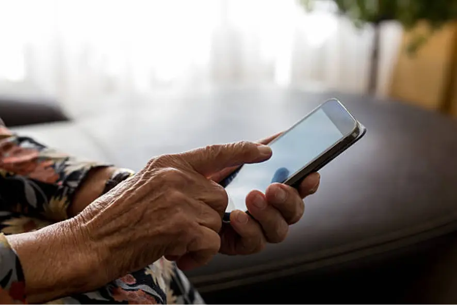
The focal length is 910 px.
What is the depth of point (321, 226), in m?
0.952
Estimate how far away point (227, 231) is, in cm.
72.2
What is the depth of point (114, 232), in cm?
61.8
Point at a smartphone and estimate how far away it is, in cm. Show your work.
Position in the image: (297, 153)
Edge pixels: (224, 215), (353, 116)
Apparent size = √((353 − 224)² + (215 − 116)²) = 163 px
Physical size ≈ 12.7 cm
Depth = focal length × physical size / apparent size = 910 × 12.7 / 163 = 70.9 cm
